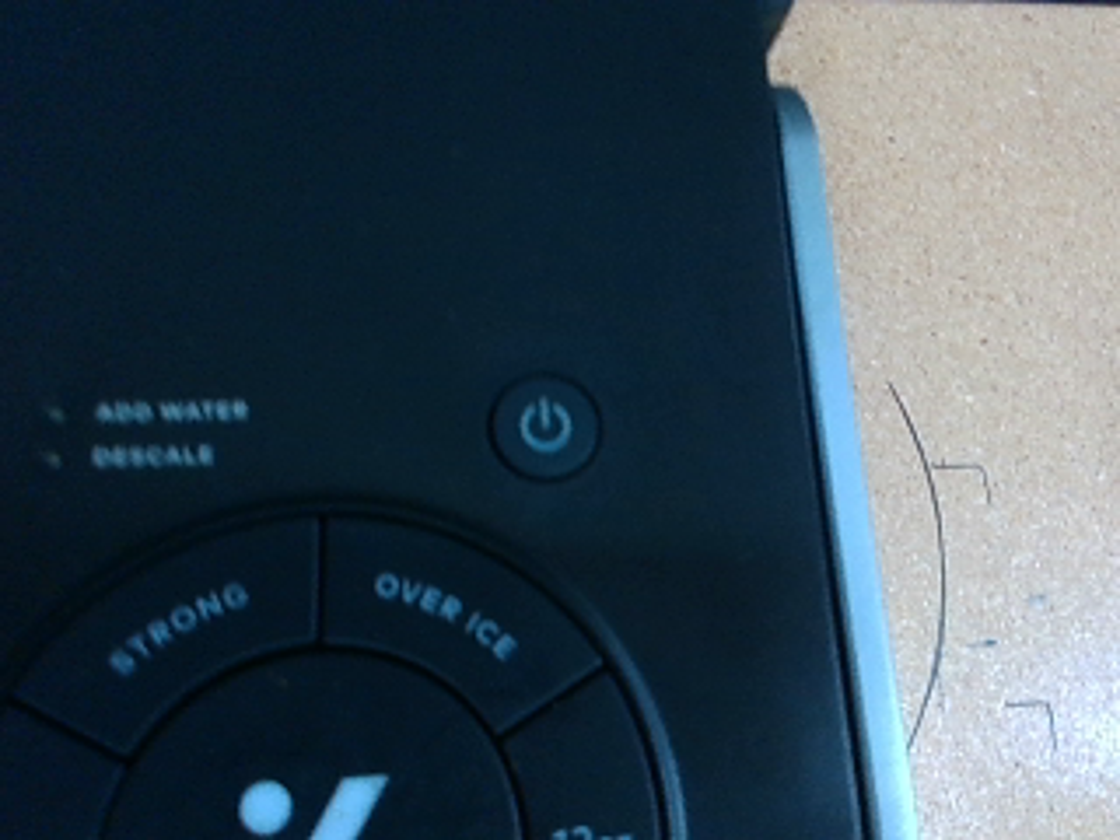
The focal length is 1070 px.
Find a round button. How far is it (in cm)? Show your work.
Pixel: (547, 421)
Endpoints: (495, 428), (596, 428)
Size in pixels = 596 - 495 = 101 px
Actual size ≈ 1.1 cm
Depth = focal length · actual size / size in pixels = 1070 · 1.1 / 101 = 11.7 cm
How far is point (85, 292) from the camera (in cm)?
11.4
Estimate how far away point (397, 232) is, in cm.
12.1
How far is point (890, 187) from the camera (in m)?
0.488
